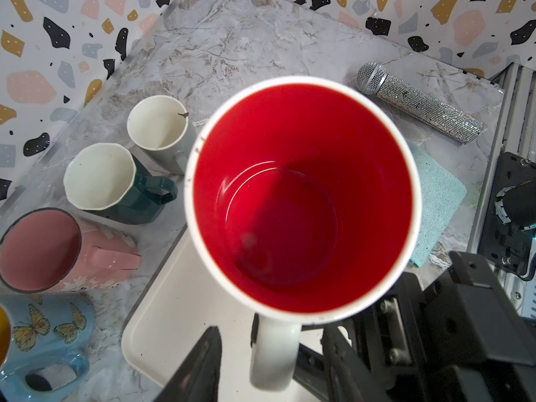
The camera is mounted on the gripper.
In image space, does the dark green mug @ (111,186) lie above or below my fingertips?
above
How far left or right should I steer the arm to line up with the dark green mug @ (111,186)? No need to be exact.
22 cm left
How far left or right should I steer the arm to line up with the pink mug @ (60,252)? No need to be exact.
28 cm left
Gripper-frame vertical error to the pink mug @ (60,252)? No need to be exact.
9 cm down
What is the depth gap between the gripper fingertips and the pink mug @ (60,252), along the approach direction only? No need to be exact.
19 cm
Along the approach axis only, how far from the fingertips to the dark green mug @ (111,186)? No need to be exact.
24 cm
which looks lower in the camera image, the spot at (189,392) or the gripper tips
the spot at (189,392)
